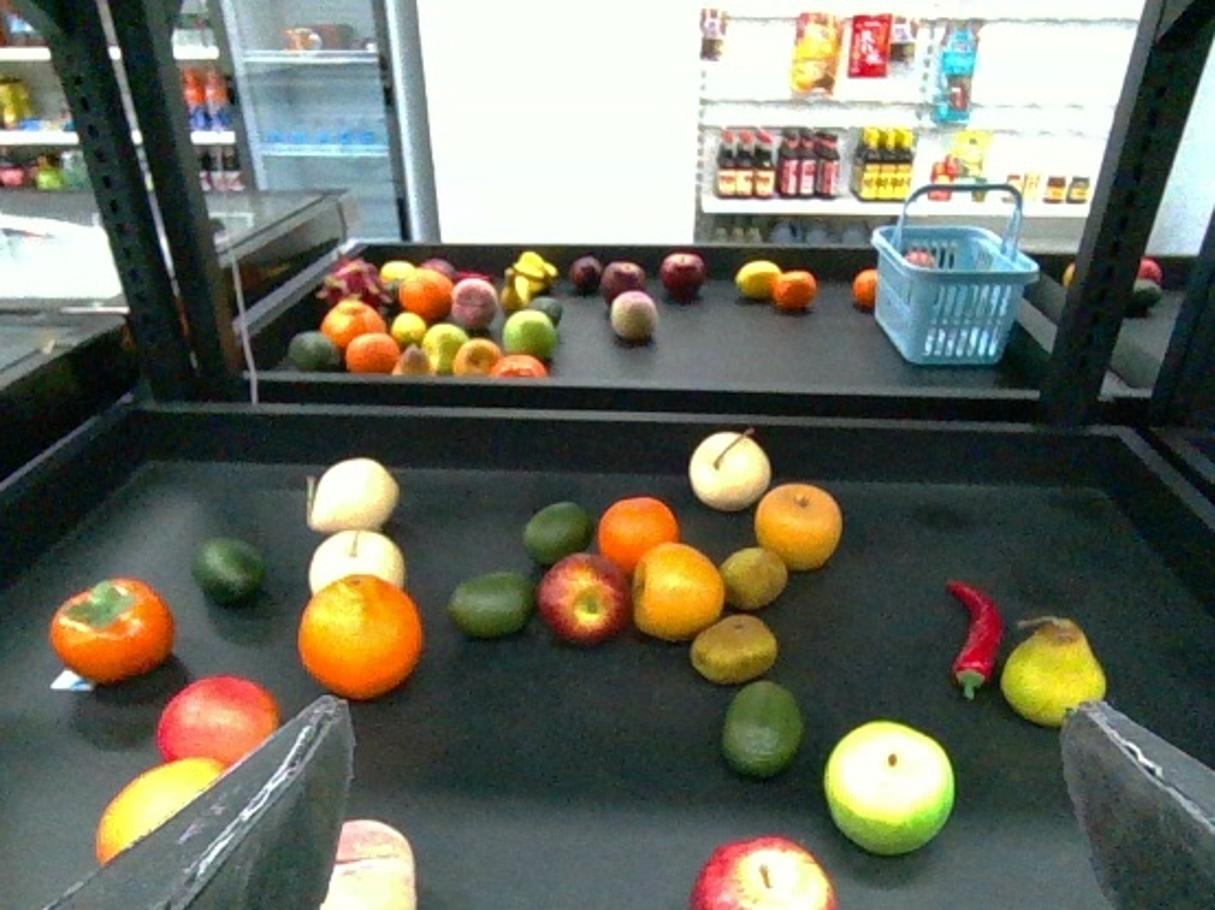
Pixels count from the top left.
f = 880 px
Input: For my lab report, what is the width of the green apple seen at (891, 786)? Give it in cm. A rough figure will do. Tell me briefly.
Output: It's about 9 cm across.
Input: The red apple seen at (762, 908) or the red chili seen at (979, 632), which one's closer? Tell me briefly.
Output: The closer one is the red apple.
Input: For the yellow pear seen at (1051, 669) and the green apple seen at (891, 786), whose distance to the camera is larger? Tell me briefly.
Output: The yellow pear.
